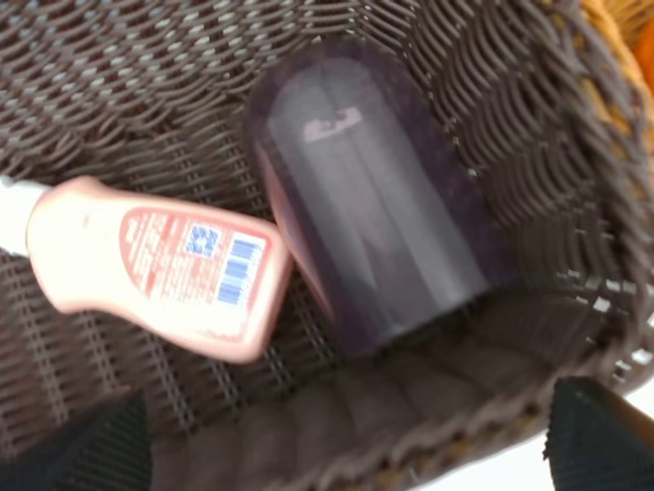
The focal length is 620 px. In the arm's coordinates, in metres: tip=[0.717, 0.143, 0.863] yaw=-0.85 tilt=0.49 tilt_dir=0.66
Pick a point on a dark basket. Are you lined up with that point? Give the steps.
Dark basket: pixel (124, 92)
Spot straight below the gripper: (331, 352)
Offset right in the image ≈ -0.078 m
Offset up in the image ≈ 0.101 m
Image right, in the arm's axes = (cos(yaw), sin(yaw)) = (cos(-0.85), sin(-0.85)) = (0.660, -0.751)
Image up, in the arm's axes = (-sin(yaw), cos(yaw)) = (0.751, 0.660)
Move = offset right * image right + offset up * image up = -0.078 * (0.660, -0.751) + 0.101 * (0.751, 0.660) = (0.024, 0.125) m
New position = tip + move = (0.717, 0.143) + (0.024, 0.125) = (0.741, 0.268) m
Distance to move = sqrt(0.024^2 + 0.125^2) = 0.127 m
Lined up (within 0.02 m)? 0.127 >= 0.02, so no
